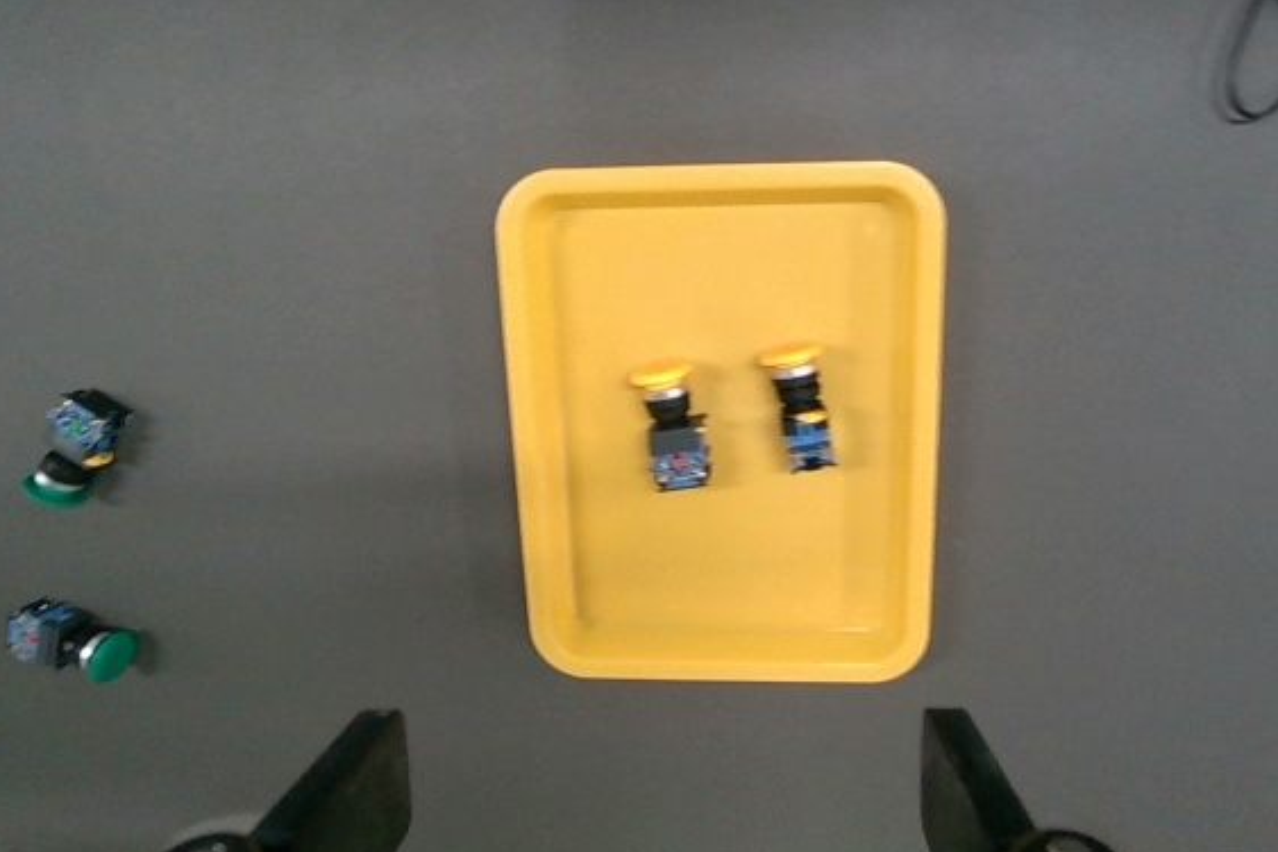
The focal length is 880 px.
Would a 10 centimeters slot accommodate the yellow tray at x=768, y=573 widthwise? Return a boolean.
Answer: False
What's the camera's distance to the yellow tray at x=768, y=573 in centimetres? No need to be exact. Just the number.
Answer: 60
